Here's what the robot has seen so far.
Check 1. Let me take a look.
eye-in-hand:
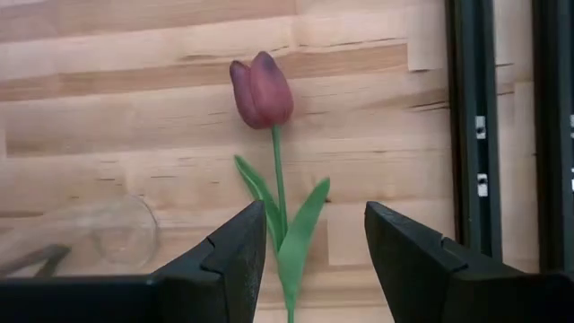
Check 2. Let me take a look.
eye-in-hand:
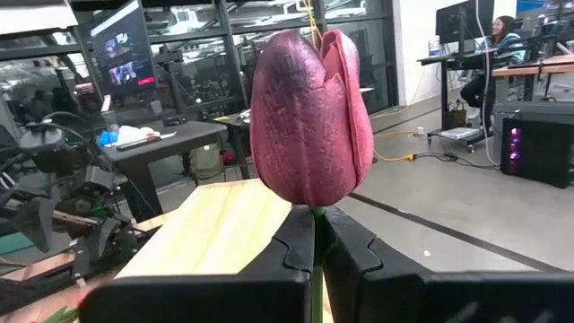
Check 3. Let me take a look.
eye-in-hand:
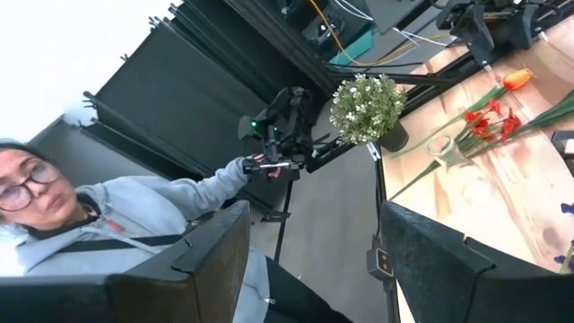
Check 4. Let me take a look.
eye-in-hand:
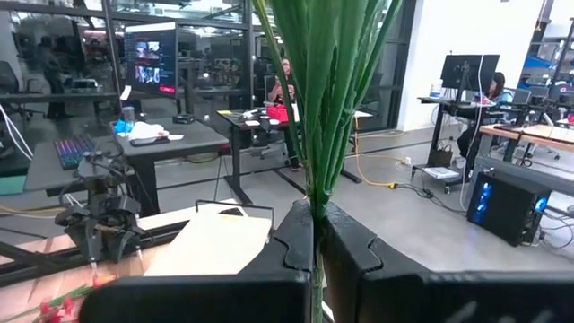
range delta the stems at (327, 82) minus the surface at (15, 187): -2.85 metres
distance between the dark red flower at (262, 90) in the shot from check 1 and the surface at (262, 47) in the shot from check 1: 0.05 metres
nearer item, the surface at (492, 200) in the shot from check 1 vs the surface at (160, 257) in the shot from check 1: The surface at (492, 200) in the shot from check 1
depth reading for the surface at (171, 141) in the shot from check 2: 1.17 metres
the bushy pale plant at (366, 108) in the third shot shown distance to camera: 0.64 metres
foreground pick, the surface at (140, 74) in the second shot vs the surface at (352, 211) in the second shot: The surface at (140, 74) in the second shot
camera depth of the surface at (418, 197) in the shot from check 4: 3.16 metres
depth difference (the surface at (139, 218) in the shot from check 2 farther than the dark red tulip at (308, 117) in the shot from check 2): 1.05 metres
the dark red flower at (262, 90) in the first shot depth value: 0.17 metres
